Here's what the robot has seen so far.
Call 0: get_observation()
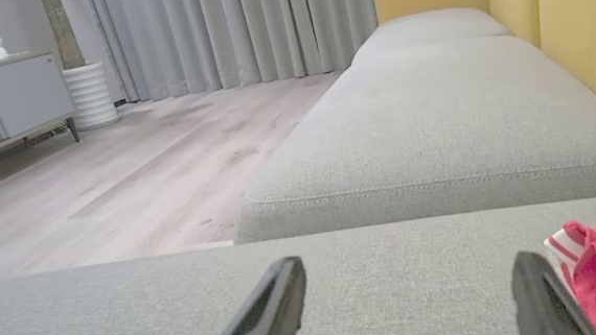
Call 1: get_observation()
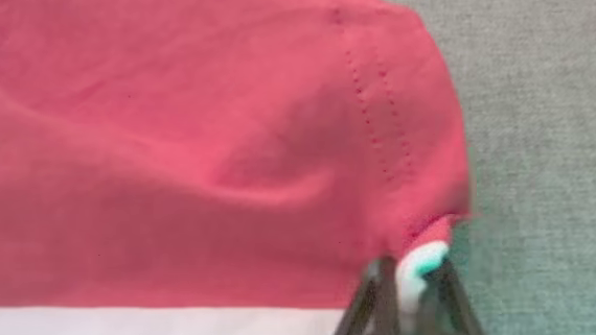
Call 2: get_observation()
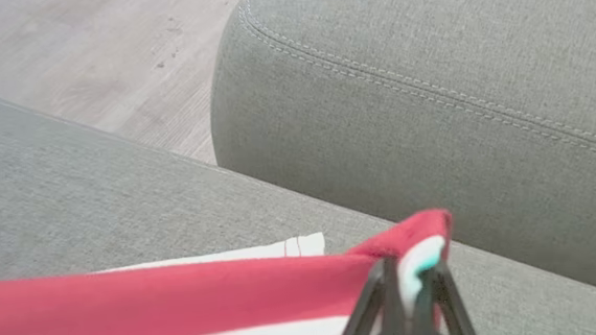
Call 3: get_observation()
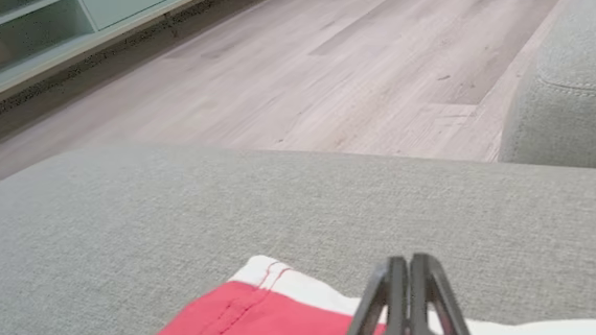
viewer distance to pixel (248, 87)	1.7 meters
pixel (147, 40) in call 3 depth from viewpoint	2.6 meters
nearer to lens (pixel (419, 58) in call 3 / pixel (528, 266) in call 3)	pixel (528, 266) in call 3
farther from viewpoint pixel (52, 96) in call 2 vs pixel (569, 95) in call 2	pixel (52, 96) in call 2
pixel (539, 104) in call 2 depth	0.3 meters
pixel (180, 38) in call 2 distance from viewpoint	1.0 meters
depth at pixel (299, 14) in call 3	2.3 meters
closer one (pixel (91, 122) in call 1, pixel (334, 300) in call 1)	pixel (334, 300) in call 1
